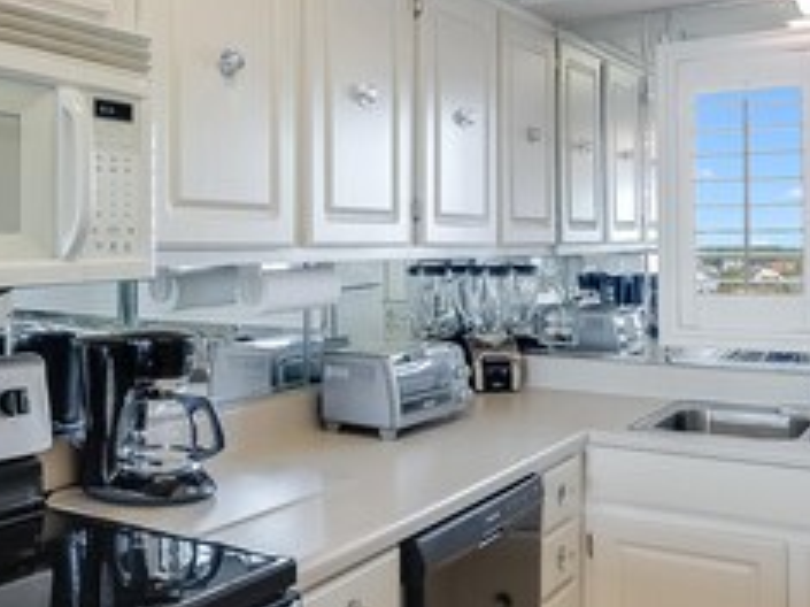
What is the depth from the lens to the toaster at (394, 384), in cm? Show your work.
Opposite edges: (318, 398), (471, 387)
Real size across the line of sight: about 37.9 cm
Apparent size = sqrt((471 - 318)^2 + (398 - 387)^2) = 153 px
Focal length: about 1010 px
Distance = focal length * real size / apparent size = 1010 * 37.9 / 153 = 250.2 cm
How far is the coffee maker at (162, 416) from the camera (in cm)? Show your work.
Opposite edges: (152, 329), (152, 504)
Real size across the line of sight: about 32.3 cm
Apparent size = 504 - 329 = 175 px
Distance = focal length * real size / apparent size = 1010 * 32.3 / 175 = 186.4 cm
